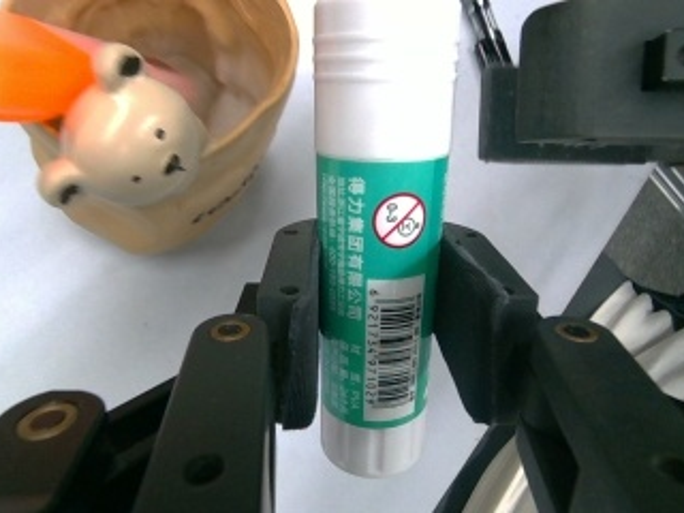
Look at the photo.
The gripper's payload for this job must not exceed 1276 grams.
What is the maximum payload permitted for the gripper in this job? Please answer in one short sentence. The maximum permitted payload is 1276 grams.
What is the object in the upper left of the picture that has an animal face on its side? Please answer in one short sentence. It is a beige, cup-like container.
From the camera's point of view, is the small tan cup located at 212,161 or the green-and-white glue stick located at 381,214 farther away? small tan cup
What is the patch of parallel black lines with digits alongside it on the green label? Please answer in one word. Barcode
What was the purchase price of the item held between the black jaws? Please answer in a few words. The photo cannot tell.
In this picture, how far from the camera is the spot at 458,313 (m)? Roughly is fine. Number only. 0.09
